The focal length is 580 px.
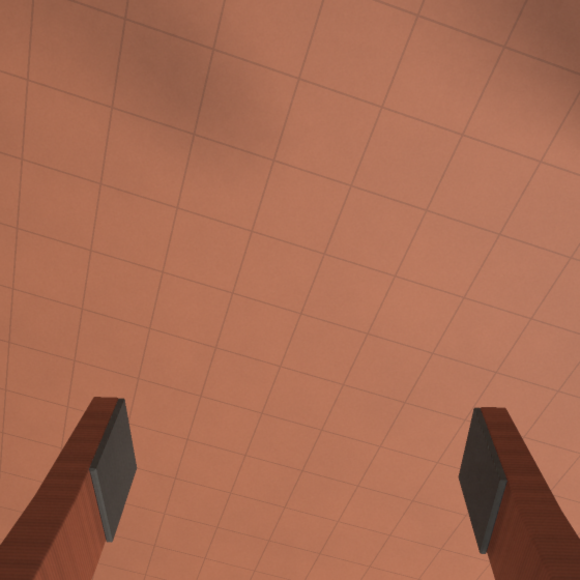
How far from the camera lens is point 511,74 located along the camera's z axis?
0.509 ft

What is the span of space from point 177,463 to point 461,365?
4.82 inches

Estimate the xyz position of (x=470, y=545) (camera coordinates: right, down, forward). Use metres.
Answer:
(0.080, 0.113, 0.255)

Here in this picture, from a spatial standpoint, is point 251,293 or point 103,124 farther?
point 251,293

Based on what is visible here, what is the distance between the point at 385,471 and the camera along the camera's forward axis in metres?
0.235

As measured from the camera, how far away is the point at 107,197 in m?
0.181

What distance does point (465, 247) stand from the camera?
0.182 meters

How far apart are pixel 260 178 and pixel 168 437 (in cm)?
11.8

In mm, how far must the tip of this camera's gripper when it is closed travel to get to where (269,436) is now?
113

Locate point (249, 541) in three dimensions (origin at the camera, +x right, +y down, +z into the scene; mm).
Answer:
(-19, 115, 264)

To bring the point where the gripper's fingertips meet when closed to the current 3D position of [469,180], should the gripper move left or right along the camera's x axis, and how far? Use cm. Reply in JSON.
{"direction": "right", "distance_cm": 5.2}

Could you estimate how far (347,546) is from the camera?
0.858ft

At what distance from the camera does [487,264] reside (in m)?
0.184

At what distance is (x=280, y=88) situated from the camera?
0.528ft

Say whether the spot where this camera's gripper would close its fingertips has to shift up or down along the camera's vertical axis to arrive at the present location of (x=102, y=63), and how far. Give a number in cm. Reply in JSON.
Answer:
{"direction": "up", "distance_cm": 9.4}

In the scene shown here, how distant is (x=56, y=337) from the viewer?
0.211 meters

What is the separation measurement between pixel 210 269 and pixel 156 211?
2.6 cm

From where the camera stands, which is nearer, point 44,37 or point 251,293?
point 44,37

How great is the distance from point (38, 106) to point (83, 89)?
0.015 metres

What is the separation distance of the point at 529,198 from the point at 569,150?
1.7cm

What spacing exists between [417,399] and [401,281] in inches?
2.03

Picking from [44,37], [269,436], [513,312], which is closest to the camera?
[44,37]

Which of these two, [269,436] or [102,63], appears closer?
[102,63]

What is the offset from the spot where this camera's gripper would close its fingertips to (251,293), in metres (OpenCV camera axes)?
(-0.015, -0.030, 0.075)

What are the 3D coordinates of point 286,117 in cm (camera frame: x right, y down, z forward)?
(-0.1, -4.9, 16.5)

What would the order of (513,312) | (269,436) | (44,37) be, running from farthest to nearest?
(269,436) > (513,312) > (44,37)

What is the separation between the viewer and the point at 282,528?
10.16 inches
